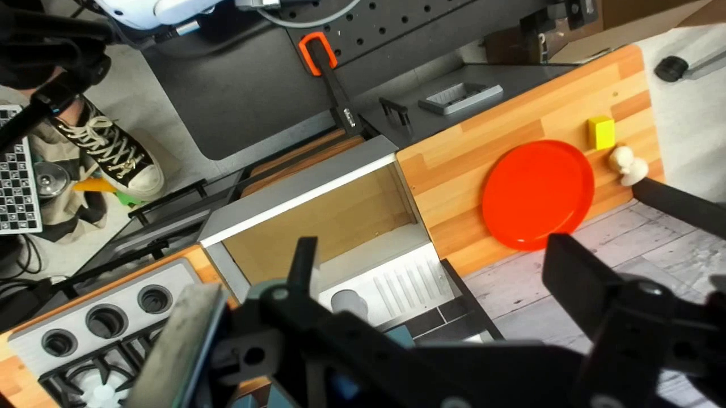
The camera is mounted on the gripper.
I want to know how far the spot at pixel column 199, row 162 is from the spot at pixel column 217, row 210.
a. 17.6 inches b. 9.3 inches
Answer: a.
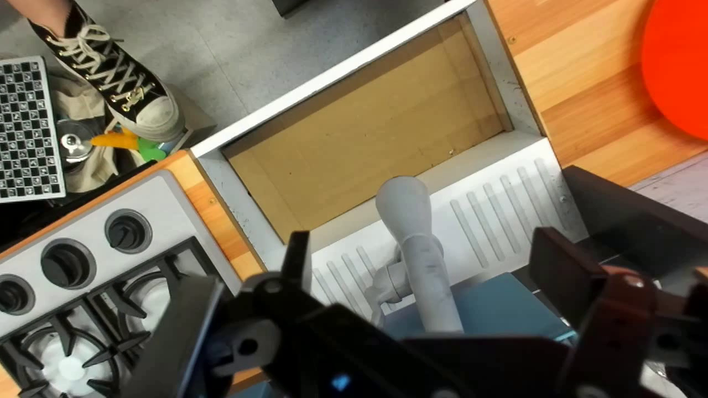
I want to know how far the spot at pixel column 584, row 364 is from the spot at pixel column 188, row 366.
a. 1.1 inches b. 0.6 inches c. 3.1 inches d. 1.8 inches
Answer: c.
